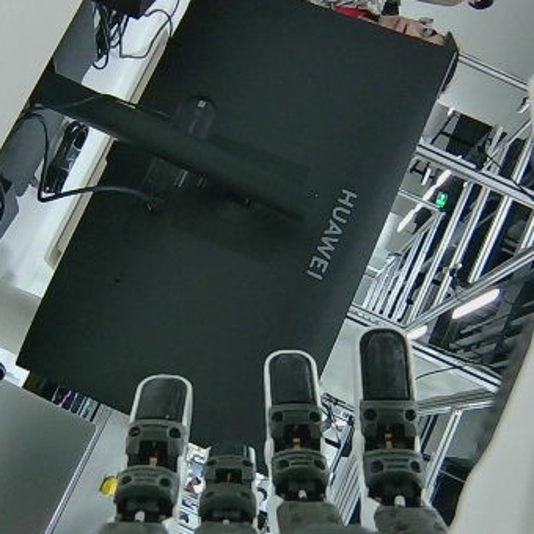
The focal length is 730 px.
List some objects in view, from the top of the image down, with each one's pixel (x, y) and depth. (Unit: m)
1. black cable: [118, 22], 0.913 m
2. black cable: [102, 30], 0.850 m

